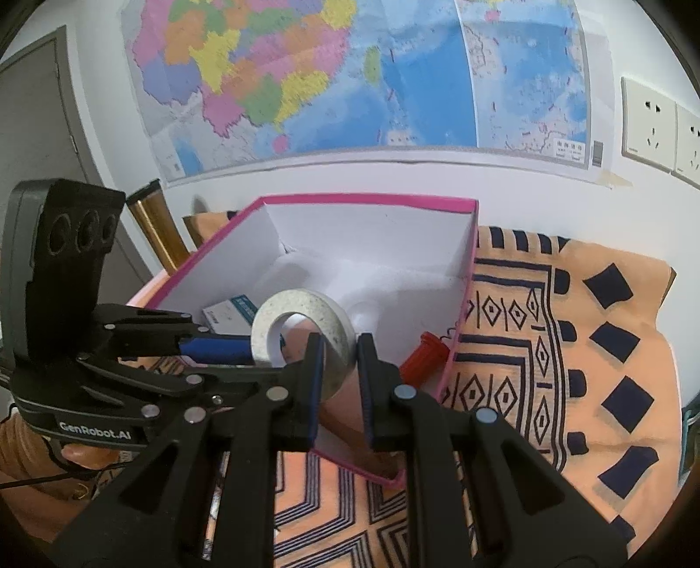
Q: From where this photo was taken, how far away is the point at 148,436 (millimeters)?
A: 60 mm
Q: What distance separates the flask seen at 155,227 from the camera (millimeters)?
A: 442 mm
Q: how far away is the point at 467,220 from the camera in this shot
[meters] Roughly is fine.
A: 0.24 m
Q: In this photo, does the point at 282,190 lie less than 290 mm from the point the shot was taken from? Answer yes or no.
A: No
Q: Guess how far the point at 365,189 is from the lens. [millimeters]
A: 353 mm
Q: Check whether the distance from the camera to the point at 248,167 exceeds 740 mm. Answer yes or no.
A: No
